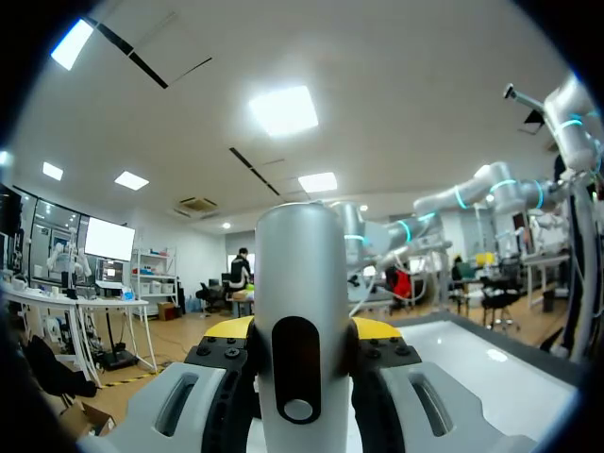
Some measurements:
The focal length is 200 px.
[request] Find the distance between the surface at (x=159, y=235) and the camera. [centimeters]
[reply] Depth: 401.2 cm.
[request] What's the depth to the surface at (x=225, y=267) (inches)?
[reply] I'd say 226.8 in.
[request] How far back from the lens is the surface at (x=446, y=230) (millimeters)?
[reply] Maybe 4462 mm.
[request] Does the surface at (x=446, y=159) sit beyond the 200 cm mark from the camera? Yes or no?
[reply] Yes.
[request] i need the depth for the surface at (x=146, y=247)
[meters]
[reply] The surface at (x=146, y=247) sits about 3.614 m away.
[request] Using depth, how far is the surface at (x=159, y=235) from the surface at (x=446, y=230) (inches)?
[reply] About 293.8 in apart.
